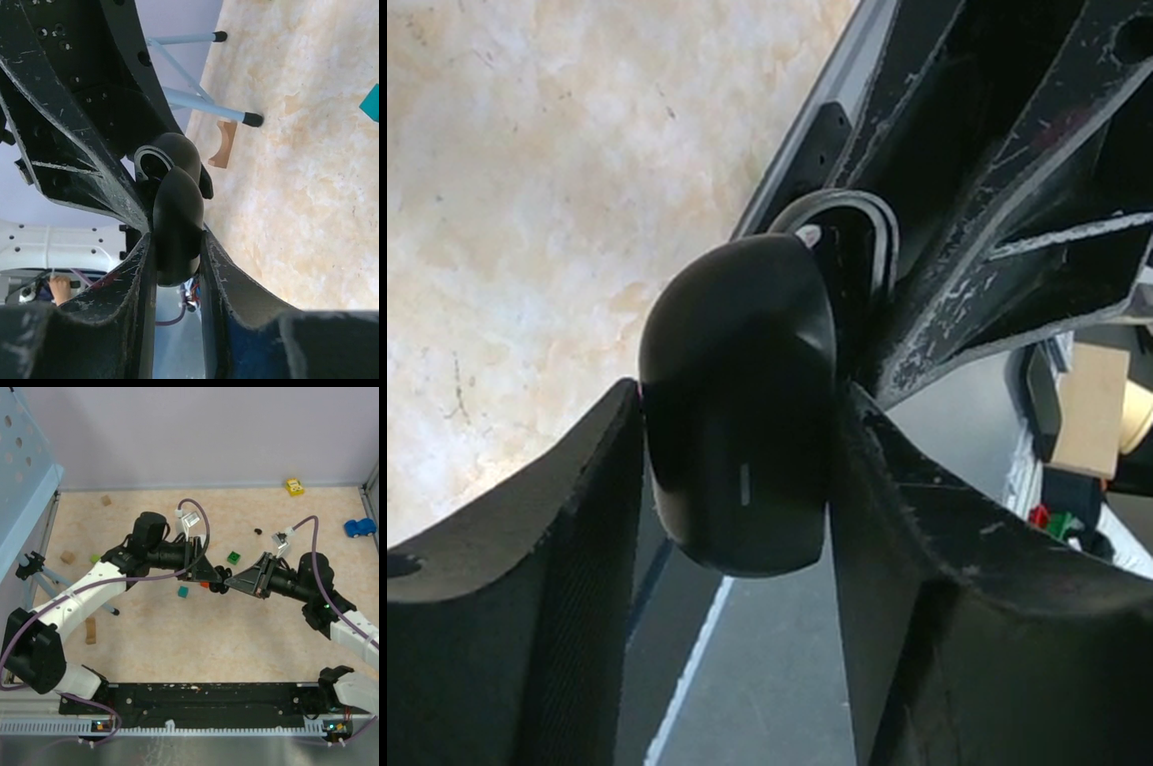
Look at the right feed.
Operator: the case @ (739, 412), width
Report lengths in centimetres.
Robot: ~3.0 cm
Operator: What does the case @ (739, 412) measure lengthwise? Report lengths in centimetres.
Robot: ~5.5 cm
